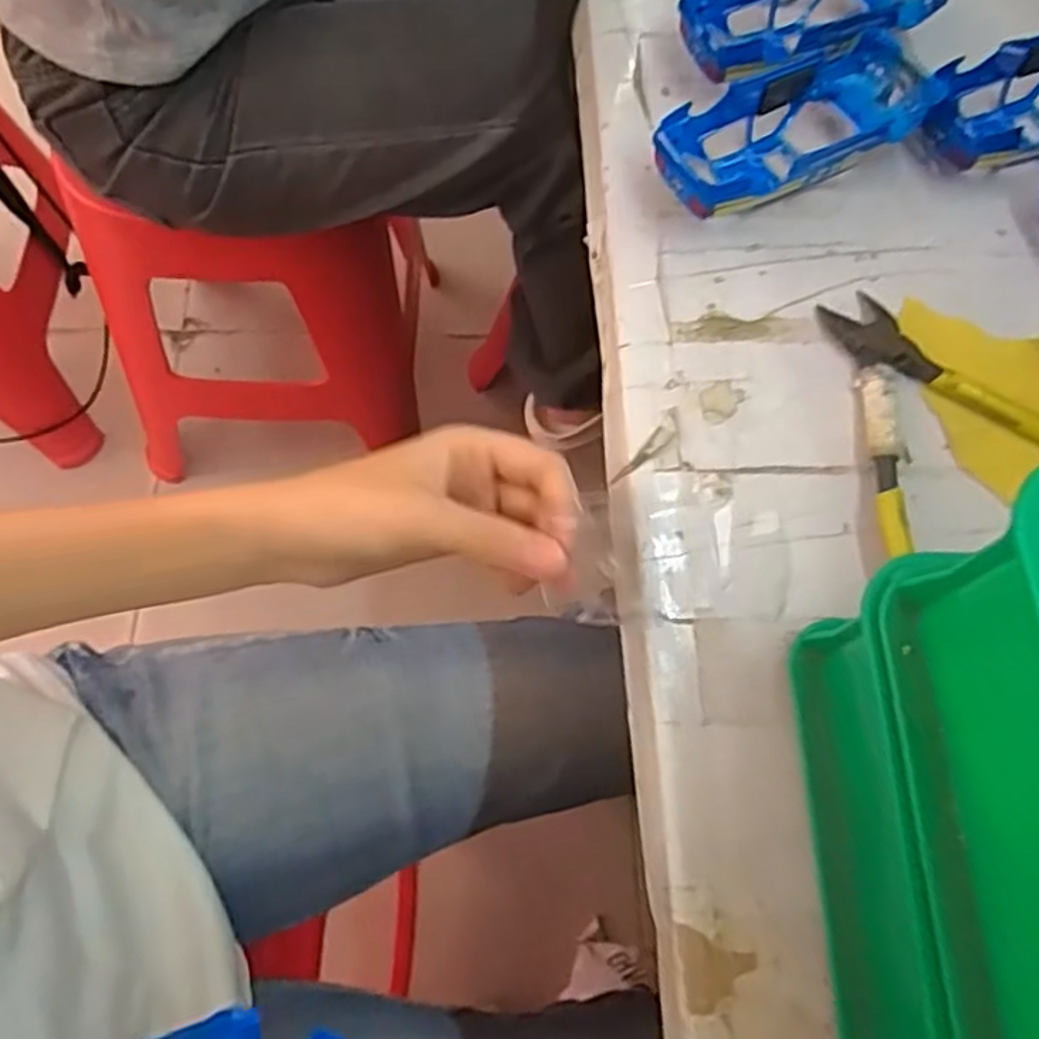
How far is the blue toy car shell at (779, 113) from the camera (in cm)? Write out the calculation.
Edges: (664, 185), (931, 76)
Physical size ≈ 13.5 cm
Size in the image = √((931 − 664)² + (185 − 76)²) = 288 px
Focal length ≈ 840 px
Depth = focal length × physical size ÷ size in the image = 840 × 13.5 ÷ 288 = 39.4 cm
